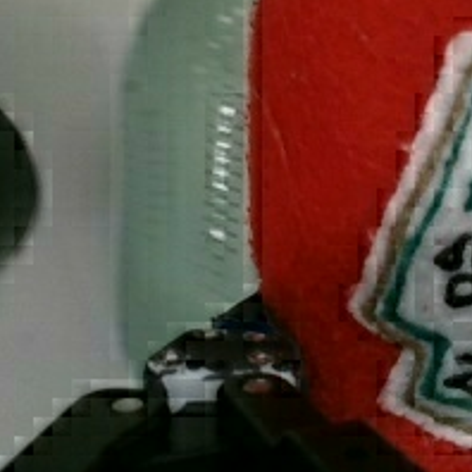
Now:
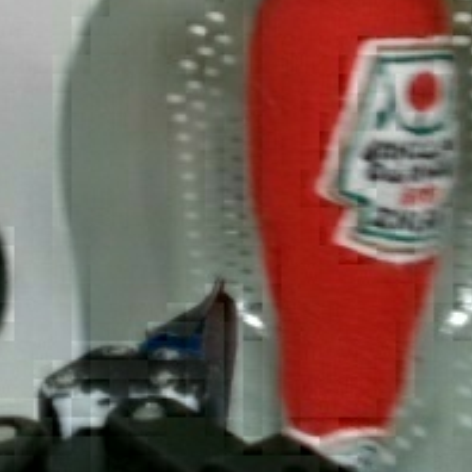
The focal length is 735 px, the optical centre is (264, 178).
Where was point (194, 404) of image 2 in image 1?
on the gripper
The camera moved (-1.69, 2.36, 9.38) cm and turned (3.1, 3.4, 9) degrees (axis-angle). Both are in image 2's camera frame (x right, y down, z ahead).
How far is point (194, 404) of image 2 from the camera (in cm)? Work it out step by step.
Match in image 1: it moves with the camera, so can't triangulate
Estimated depth ≈ 10.9 cm
